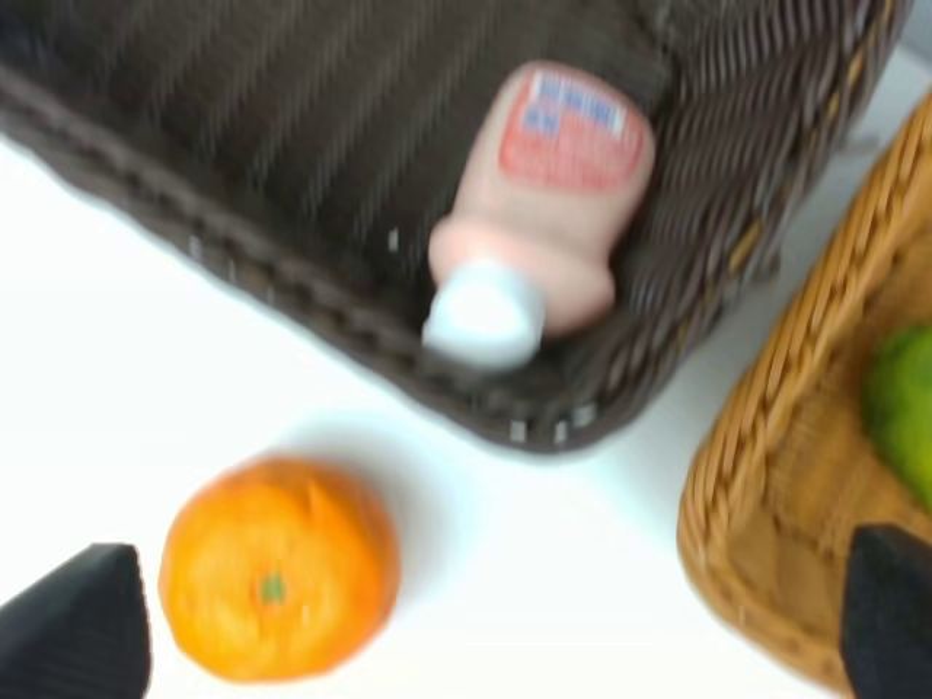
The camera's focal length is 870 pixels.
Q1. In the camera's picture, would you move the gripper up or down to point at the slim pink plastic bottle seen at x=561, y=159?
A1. Up.

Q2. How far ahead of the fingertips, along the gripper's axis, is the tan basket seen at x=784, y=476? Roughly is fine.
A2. Approx. 159mm.

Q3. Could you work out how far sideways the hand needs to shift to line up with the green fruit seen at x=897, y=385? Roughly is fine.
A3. Right by 127mm.

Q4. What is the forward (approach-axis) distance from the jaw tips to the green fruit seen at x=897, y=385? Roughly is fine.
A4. Approx. 145mm.

